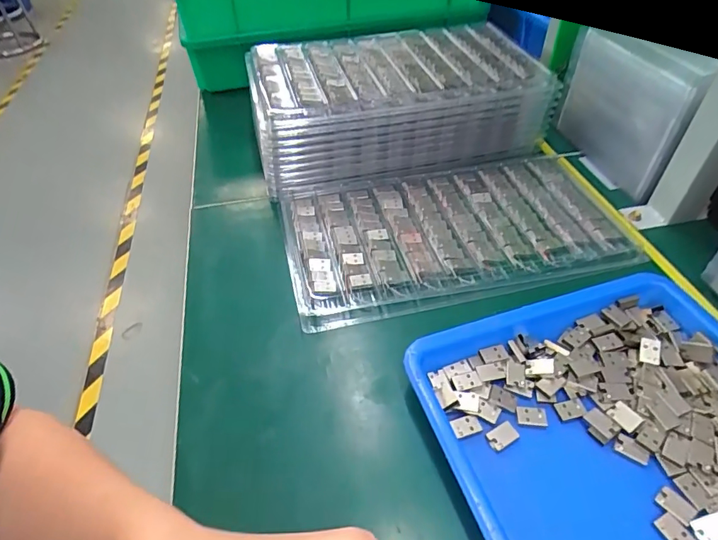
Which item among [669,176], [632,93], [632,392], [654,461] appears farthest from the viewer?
[632,93]

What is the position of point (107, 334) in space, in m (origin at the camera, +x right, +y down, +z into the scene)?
(-0.689, 0.175, 1.259)

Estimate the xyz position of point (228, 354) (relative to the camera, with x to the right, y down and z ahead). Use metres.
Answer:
(-0.095, 0.062, 0.337)

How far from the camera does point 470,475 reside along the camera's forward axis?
0.854 ft

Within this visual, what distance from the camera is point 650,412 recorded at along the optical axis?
0.923ft

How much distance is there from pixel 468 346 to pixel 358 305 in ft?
0.301

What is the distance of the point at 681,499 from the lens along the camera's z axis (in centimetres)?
25.2

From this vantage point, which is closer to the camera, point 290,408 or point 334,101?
point 290,408

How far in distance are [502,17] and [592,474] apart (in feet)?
1.973

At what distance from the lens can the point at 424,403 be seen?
0.281 m

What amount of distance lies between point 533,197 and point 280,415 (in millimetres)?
308

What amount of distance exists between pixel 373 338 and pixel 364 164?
19.9 centimetres

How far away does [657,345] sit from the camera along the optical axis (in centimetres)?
31.1

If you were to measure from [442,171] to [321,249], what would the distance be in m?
0.165

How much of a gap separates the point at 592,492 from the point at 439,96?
1.125 feet

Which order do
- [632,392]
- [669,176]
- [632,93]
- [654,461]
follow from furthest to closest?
[632,93], [669,176], [632,392], [654,461]

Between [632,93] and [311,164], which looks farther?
[632,93]

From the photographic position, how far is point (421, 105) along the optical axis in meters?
0.435

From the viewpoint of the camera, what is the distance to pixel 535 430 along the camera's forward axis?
0.932 ft

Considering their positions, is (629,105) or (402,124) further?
(629,105)

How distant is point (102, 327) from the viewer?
129.9 centimetres

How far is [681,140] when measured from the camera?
38.7 cm

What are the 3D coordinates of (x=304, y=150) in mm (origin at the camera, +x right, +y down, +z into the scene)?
(-53, -115, 444)
